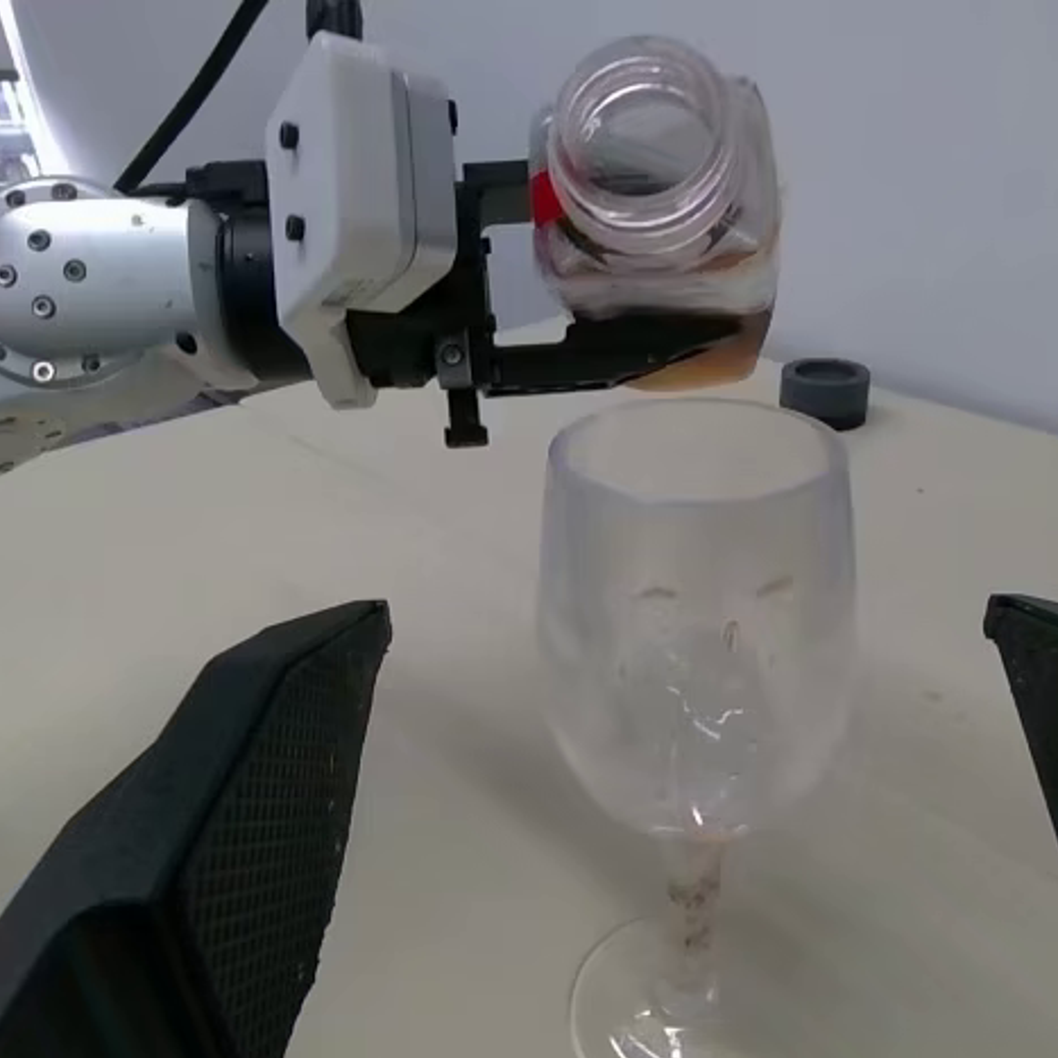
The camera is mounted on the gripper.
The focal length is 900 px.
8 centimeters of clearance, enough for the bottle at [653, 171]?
yes
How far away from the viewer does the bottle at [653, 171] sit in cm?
19.1 centimeters
